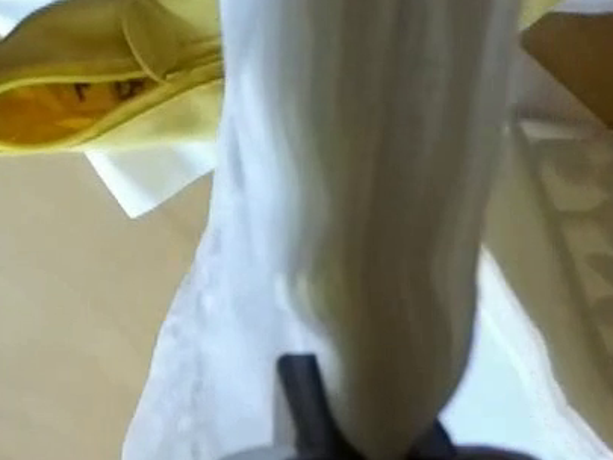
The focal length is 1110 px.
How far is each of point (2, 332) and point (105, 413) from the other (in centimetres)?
6.3

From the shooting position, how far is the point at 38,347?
1.553 ft

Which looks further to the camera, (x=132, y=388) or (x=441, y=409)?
(x=132, y=388)

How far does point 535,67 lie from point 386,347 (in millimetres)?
282

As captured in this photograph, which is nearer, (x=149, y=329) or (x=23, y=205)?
(x=23, y=205)

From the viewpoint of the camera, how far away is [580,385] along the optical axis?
0.30 m

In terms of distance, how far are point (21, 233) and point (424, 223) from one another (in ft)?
1.02

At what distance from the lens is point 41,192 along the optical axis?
43.0cm

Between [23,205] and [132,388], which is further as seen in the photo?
[132,388]

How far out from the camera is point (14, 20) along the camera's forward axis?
1.271ft

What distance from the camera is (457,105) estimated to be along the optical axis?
165 millimetres

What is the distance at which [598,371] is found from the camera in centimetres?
31.2

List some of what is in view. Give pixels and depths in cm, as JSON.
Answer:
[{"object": "yellow banana-shaped pouch", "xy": [96, 65], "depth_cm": 32.1}, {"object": "napkins", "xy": [368, 102], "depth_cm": 16.2}]

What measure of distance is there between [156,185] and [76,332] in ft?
0.31

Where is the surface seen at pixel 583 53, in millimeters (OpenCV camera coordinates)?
(96, -62, 415)

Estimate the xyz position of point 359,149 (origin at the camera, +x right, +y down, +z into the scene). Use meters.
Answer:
(0.007, -0.011, 0.160)

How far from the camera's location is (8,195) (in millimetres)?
430

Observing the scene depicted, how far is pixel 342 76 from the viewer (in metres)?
0.16
